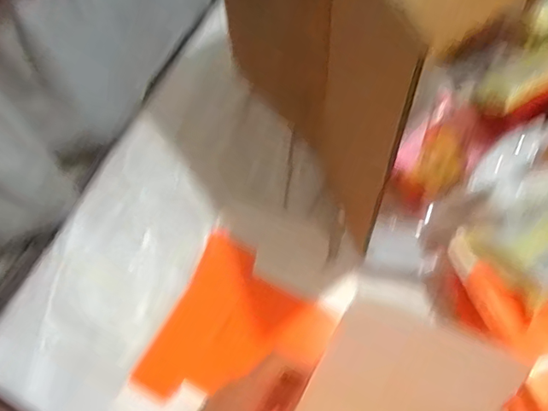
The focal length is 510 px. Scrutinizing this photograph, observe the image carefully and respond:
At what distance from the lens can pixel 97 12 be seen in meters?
1.172

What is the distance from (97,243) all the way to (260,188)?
0.620 ft

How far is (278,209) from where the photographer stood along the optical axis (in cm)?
56.8

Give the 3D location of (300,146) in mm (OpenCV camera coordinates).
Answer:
(32, -70, 605)

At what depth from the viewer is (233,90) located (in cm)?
64.7

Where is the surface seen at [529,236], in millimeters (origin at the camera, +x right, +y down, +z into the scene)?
(218, 27, 437)

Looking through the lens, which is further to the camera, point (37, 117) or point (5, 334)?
point (37, 117)

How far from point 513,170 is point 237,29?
0.345m

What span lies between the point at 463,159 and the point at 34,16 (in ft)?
2.990

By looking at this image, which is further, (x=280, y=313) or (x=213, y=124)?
(x=213, y=124)

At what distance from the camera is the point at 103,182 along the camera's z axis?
602 mm

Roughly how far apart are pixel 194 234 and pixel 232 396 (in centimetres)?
24.6

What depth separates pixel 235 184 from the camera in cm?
58.5

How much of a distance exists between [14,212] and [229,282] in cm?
82.5

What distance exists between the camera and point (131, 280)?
1.753ft

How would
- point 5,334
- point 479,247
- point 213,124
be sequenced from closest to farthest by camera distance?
point 479,247 < point 5,334 < point 213,124

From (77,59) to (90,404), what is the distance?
0.954 meters

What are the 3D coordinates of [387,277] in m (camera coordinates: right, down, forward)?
(0.117, 0.074, 0.527)

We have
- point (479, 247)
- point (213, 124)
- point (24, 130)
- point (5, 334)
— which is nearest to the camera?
point (479, 247)

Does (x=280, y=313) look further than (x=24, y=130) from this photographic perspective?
No

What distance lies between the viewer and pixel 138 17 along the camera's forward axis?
50.54 inches

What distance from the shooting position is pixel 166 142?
62.2 cm

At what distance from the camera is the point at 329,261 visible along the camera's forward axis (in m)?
0.529
